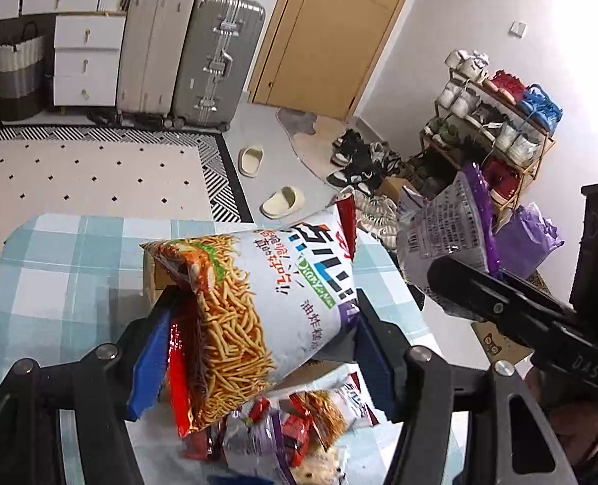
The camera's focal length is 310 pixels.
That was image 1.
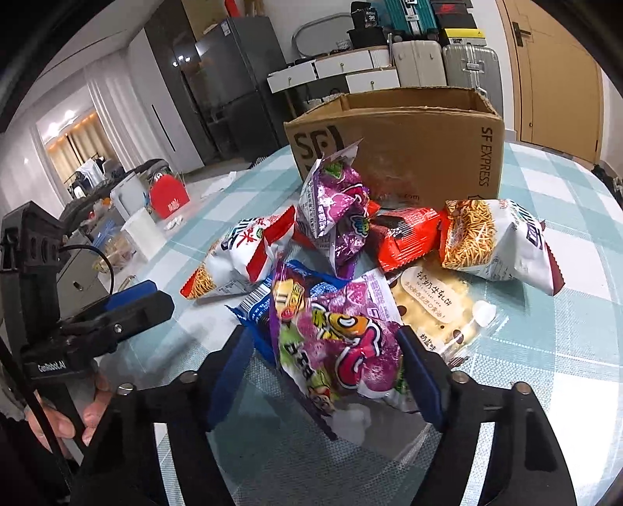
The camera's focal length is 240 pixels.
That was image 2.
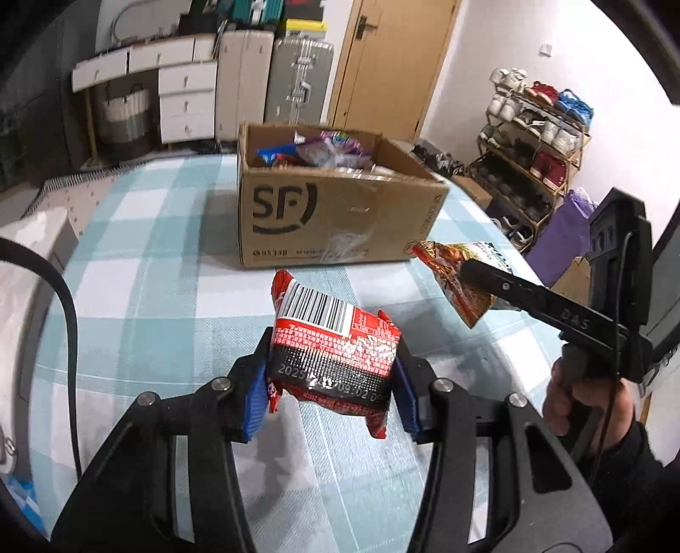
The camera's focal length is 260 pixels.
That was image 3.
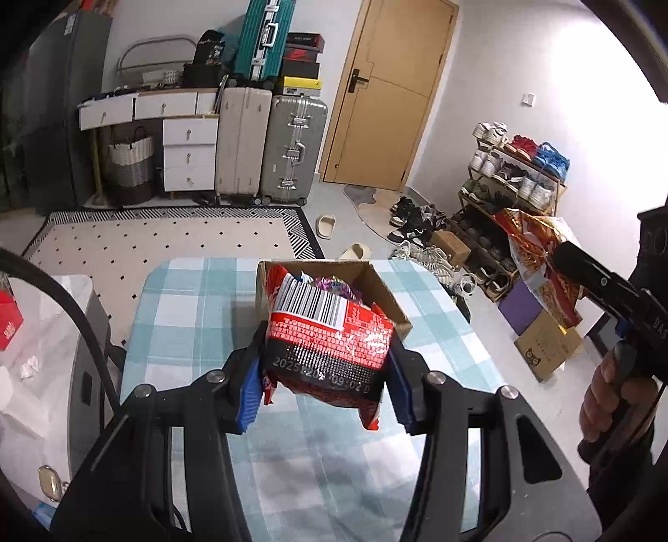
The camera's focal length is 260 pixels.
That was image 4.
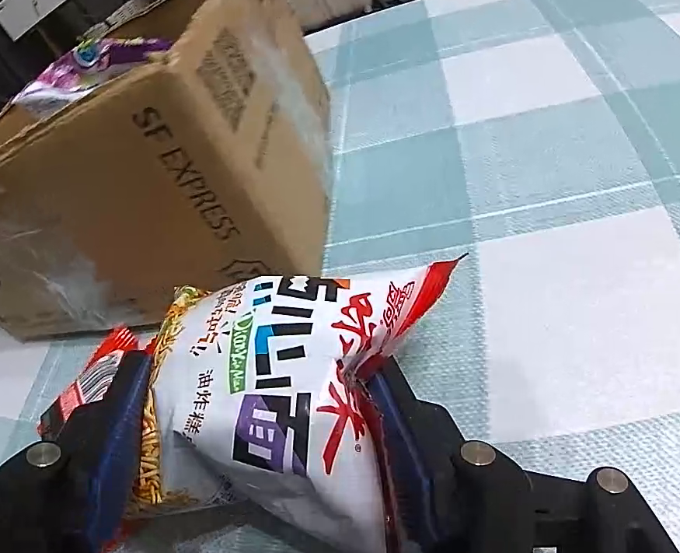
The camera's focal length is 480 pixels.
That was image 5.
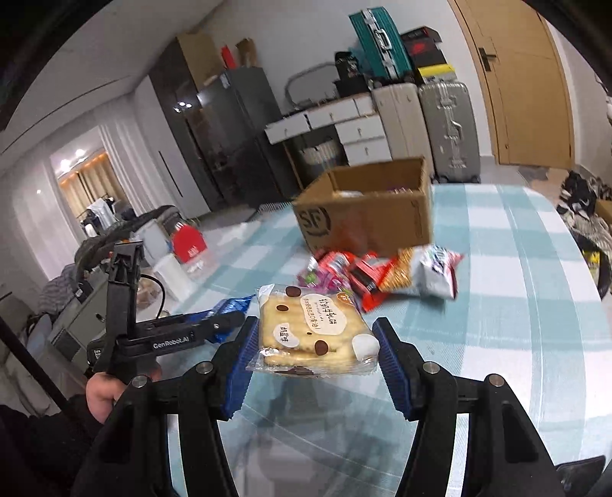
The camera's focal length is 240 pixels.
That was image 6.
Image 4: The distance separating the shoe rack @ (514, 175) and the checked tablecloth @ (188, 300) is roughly 2207mm.
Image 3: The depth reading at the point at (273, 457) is 168mm.
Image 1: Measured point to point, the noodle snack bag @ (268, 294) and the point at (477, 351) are 1833mm apart.
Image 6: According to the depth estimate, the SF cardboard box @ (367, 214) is 338mm from the camera.
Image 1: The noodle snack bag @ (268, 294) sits 112mm from the camera.
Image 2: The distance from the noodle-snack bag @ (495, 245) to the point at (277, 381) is 179mm.
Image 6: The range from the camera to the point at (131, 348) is 169mm.
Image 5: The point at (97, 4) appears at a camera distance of 1716mm.
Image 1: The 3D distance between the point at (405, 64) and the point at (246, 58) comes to 1564mm.
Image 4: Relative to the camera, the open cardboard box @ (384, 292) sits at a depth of 535mm.
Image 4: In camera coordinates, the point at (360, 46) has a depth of 1867mm.
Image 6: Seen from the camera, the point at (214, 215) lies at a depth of 3366mm.
